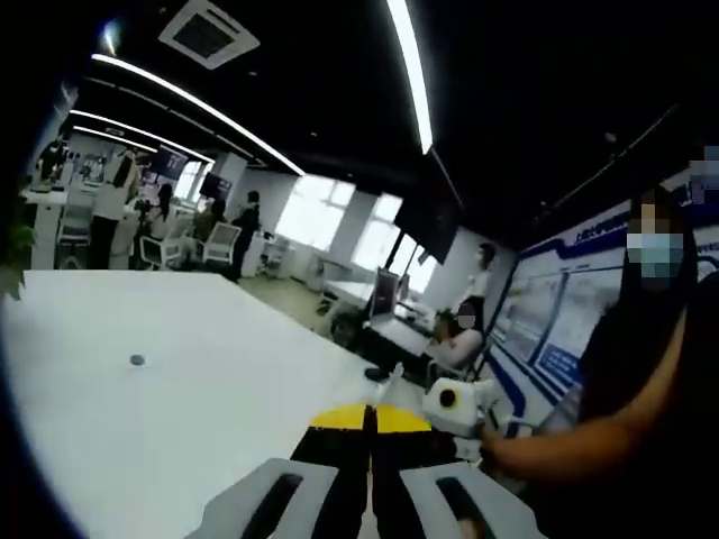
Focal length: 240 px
the spot at (281, 189) depth = 5.04 meters
the spot at (225, 134) distance from viewpoint = 3.55 meters
depth excess of the spot at (351, 157) over the spot at (229, 272) = 0.98 meters
viewer distance to the spot at (264, 247) = 4.08 meters
depth difference (the spot at (287, 221) farther than the spot at (379, 319)) = 3.93 meters
real distance the spot at (351, 157) to the spot at (379, 319) = 3.98 meters
